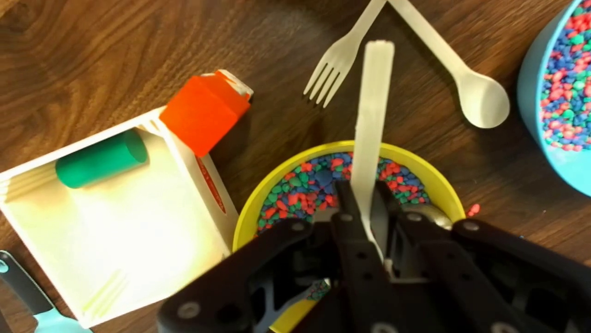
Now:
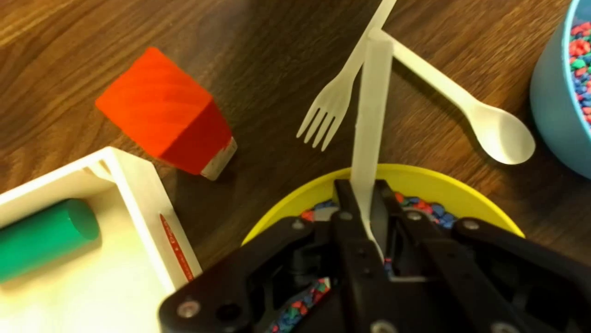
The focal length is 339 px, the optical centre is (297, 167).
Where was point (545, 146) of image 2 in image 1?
[518, 113]
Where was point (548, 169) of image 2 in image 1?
[514, 132]
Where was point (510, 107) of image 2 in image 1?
[501, 73]
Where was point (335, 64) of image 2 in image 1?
[347, 19]
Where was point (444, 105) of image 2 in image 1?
[439, 68]
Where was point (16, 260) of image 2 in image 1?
[93, 174]
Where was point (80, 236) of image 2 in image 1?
[134, 160]
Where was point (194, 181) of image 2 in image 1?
hidden
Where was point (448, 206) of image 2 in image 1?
[413, 170]
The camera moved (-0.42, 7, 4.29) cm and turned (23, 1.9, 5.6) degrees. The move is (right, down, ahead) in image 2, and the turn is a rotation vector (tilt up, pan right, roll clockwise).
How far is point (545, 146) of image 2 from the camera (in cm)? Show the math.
In image 1: (518, 113)
Lens distortion: small
Without the rotation = (518, 113) rotated by (-23, -1.9, -5.6) degrees = (504, 230)
Shift in y = 230 - 146 = 84 px
Pixels from centre = 230 - 167 = 63 px
Depth = (focal length * move down - pixels from centre * move ahead) / shift = (339 * 7 - 63 * 4.29) / 84 = (2373 - 270.27) / 84 = 2102.73 / 84 = 25.0 cm
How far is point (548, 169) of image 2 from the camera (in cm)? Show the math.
In image 1: (514, 132)
Lens distortion: small
Without the rotation = (514, 132) rotated by (-23, -1.9, -5.6) degrees = (506, 249)
Shift in y = 249 - 169 = 80 px
Pixels from centre = 249 - 167 = 82 px
Depth = (focal length * move down - pixels from centre * move ahead) / shift = (339 * 7 - 82 * 4.29) / 80 = (2373 - 351.78) / 80 = 2021.22 / 80 = 25.3 cm
